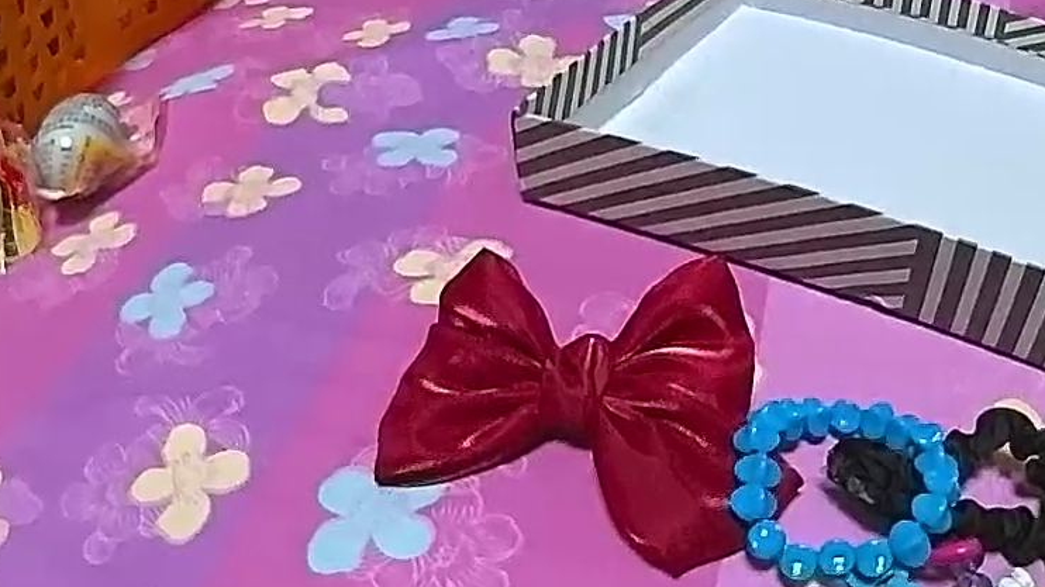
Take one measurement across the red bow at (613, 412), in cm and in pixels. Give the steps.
Real size ≈ 9.6 cm
Edges: (388, 400), (744, 420)
Apparent size = √((744 - 388)² + (420 - 400)²) = 357 px
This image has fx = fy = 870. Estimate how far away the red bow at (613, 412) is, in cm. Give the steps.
Distance from the camera = focal length · real size / apparent size = 870 · 9.6 / 357 = 23.4 cm
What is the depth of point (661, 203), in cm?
28.6
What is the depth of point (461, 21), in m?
0.440
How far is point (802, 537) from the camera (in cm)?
21.7
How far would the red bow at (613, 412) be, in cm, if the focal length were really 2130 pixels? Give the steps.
Distance from the camera = focal length · real size / apparent size = 2130 · 9.6 / 357 = 57.3 cm
